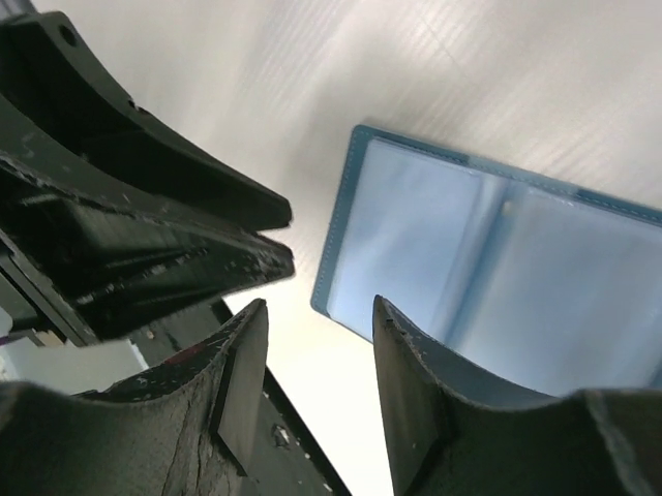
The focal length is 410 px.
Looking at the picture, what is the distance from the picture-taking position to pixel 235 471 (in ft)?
0.310

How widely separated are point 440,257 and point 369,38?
0.354ft

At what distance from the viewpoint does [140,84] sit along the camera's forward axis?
30.4 cm

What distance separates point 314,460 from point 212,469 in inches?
8.16

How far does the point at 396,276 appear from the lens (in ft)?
0.616

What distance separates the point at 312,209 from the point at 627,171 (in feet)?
0.469

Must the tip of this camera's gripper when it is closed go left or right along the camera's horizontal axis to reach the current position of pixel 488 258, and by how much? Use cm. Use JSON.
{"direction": "right", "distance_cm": 6.8}

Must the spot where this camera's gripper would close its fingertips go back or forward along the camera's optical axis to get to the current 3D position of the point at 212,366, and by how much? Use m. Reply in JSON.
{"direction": "back", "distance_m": 0.064}

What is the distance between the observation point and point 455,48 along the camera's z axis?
0.550 feet

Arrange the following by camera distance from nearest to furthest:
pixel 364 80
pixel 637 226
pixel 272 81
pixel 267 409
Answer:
pixel 637 226 < pixel 364 80 < pixel 272 81 < pixel 267 409

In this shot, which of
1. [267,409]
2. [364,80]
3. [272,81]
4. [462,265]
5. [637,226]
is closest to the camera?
[637,226]

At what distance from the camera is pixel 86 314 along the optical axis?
0.145m

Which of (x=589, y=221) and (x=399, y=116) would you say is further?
(x=399, y=116)

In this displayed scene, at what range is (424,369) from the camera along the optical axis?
85 mm

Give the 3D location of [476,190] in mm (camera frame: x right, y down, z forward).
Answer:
(58, -24, 163)

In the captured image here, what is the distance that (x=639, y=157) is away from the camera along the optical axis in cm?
13.8

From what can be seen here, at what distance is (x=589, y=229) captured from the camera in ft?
0.471

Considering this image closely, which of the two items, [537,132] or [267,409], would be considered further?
[267,409]

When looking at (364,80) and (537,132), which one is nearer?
(537,132)

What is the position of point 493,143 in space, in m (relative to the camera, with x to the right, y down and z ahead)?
(0.067, -0.044, 0.165)

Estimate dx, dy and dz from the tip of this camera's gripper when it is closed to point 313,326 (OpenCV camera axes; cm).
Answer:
(-0.6, 2.4, 9.2)

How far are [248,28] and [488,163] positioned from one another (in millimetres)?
160

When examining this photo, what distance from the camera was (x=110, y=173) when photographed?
168mm

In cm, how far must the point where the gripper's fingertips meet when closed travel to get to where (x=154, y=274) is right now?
6.4

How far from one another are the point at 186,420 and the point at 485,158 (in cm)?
15.2

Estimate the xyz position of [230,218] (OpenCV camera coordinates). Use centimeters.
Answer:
(-4.6, -1.5, 18.6)

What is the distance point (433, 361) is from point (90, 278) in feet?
0.412
